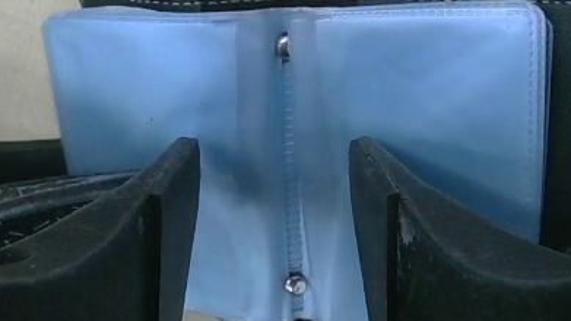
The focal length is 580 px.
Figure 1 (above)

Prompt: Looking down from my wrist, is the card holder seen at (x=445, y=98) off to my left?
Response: no

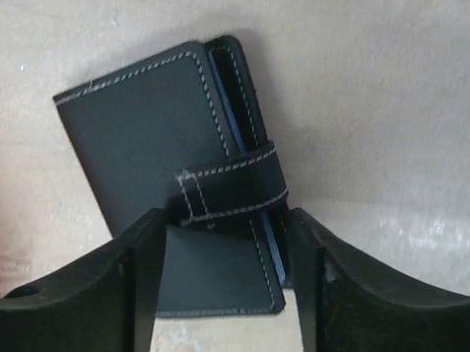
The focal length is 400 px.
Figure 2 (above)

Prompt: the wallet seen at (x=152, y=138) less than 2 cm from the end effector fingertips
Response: no

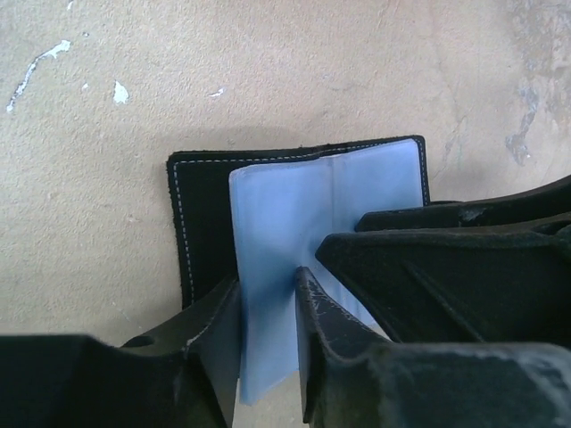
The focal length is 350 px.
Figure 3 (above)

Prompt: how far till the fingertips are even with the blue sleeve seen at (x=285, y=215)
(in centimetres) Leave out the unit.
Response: 2

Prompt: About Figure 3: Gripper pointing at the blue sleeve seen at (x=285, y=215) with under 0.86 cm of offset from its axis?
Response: no

